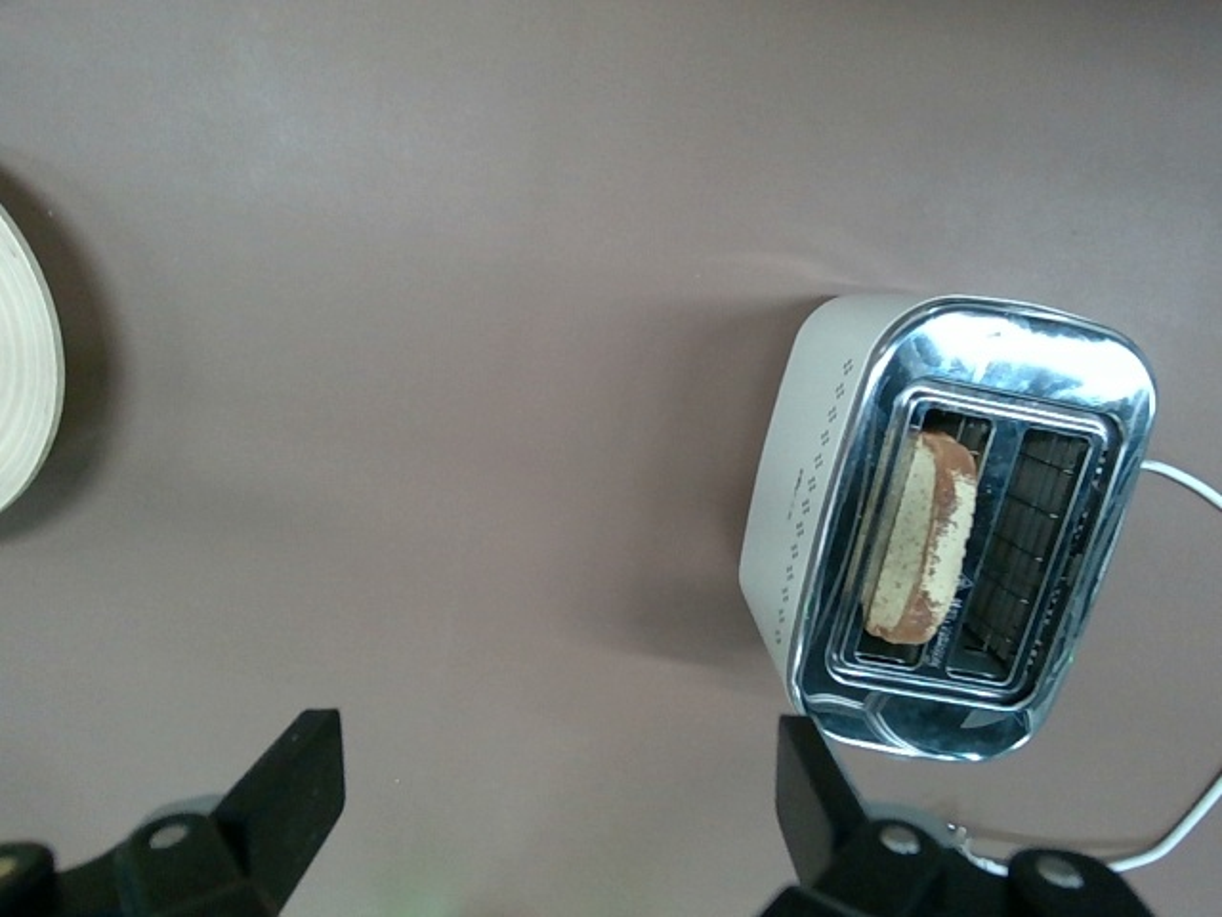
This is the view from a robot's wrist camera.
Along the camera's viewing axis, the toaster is 0.390 m out.
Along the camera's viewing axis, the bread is 0.339 m out.
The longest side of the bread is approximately 0.102 m.
